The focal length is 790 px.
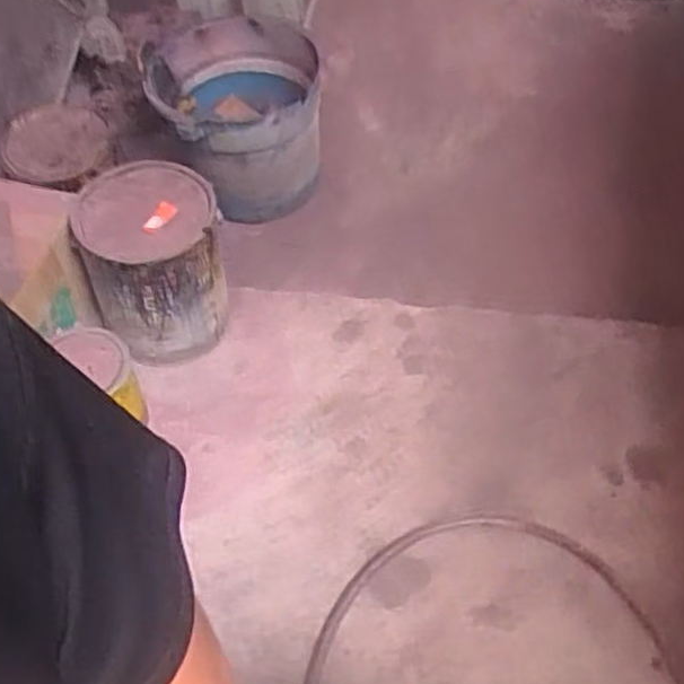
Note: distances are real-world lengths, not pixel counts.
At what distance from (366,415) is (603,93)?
36.02 inches

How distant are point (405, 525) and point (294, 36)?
2.332ft

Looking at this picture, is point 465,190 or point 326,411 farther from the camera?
point 465,190

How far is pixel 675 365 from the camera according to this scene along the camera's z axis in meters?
1.04

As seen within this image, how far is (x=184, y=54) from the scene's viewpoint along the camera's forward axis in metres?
1.17

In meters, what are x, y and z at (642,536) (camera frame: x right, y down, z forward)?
(0.353, 0.228, 0.921)

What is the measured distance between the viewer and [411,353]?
103.4 cm

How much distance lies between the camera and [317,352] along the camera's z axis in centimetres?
101.7

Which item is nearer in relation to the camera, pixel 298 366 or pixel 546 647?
pixel 546 647

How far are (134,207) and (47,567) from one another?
0.69 metres

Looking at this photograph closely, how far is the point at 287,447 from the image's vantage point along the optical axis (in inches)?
36.85

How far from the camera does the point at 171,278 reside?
854 millimetres

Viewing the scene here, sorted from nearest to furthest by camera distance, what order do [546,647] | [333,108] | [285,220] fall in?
1. [546,647]
2. [285,220]
3. [333,108]

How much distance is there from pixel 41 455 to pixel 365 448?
0.73 meters

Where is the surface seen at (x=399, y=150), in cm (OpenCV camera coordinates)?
(9.7, -32.5, 133.3)

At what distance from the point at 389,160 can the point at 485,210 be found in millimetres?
185

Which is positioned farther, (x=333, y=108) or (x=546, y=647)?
(x=333, y=108)

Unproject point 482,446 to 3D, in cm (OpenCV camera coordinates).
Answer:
(17.3, 12.8, 96.8)

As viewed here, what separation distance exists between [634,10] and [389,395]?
3.188 feet

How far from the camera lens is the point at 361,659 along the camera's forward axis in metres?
0.82

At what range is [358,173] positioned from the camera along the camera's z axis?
1363 mm

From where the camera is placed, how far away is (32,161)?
101.2 centimetres

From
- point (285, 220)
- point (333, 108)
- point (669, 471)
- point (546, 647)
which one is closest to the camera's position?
point (546, 647)
